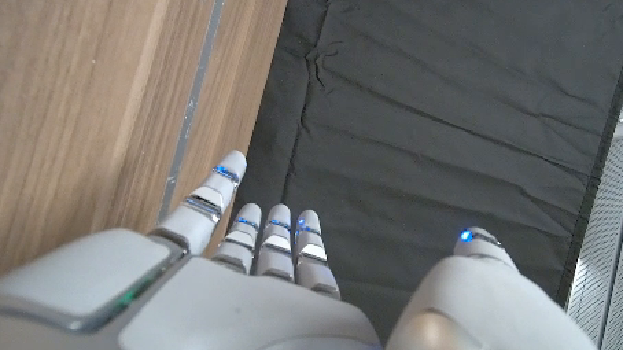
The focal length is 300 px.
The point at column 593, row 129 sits 735mm from the camera.
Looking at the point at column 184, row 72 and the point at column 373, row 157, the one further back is the point at column 373, row 157.
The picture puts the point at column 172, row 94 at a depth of 244mm.
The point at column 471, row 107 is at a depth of 716mm.
